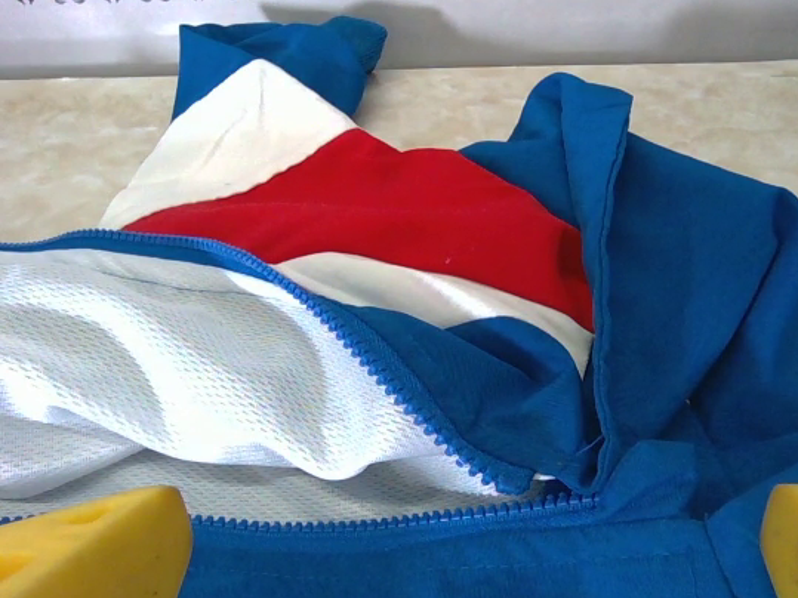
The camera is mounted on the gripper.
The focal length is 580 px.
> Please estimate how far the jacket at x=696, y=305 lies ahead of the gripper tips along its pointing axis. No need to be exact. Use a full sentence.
The forward offset of the jacket at x=696, y=305 from the gripper's fingertips along the approach axis is 11 cm.
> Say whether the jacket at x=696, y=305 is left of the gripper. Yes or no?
no
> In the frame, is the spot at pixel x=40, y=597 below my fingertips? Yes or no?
Yes.
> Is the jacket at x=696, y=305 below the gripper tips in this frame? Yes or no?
No.
